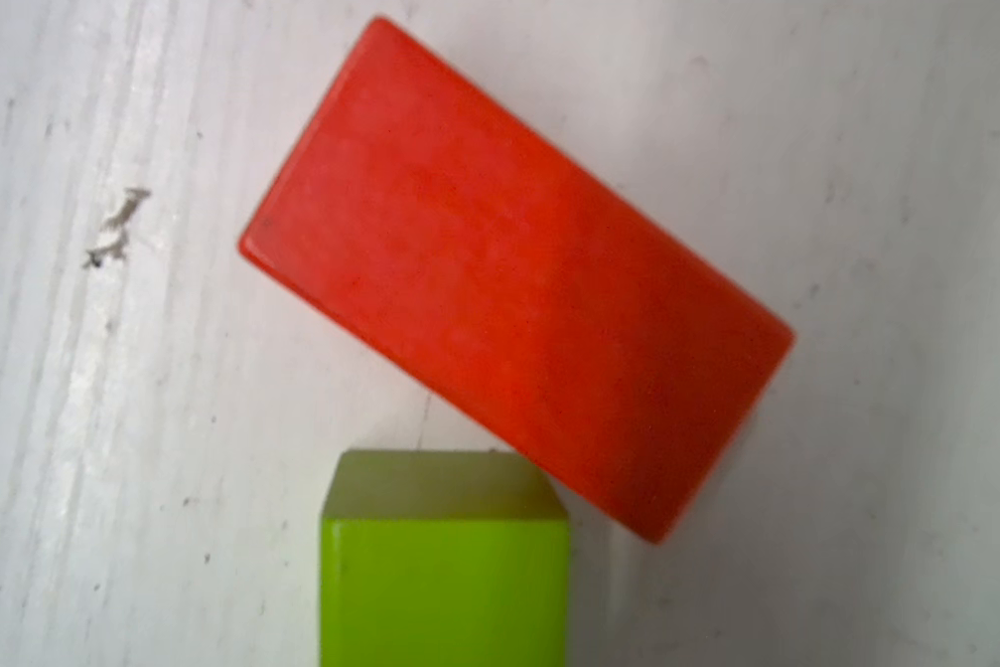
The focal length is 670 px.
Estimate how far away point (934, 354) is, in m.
0.110
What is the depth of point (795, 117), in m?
0.105
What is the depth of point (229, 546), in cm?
10.6
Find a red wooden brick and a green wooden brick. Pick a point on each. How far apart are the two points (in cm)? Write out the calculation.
Red wooden brick: pixel (430, 223), depth ≈ 7.4 cm
Green wooden brick: pixel (443, 529), depth ≈ 7.6 cm
Gap in the image plane ≈ 3.2 cm
Depth gap = 7.6 - 7.4 = 0.2 cm
Distance = sqrt(gap in the image plane^2 + depth gap^2) = sqrt(3.2^2 + 0.2^2) = 3.2 cm
